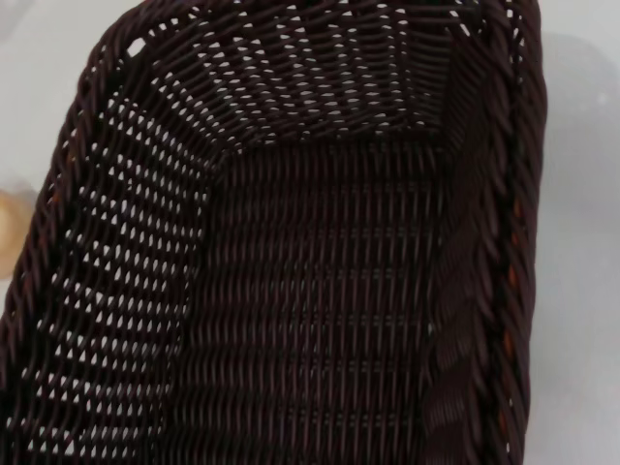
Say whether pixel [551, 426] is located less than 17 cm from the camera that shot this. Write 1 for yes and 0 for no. 0
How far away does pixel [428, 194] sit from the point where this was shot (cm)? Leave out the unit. 33.0
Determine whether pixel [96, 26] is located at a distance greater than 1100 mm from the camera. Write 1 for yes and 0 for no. 0
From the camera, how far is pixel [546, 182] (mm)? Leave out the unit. 323
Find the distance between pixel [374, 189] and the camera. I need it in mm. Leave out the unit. 344
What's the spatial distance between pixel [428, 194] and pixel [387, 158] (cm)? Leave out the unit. 3.5
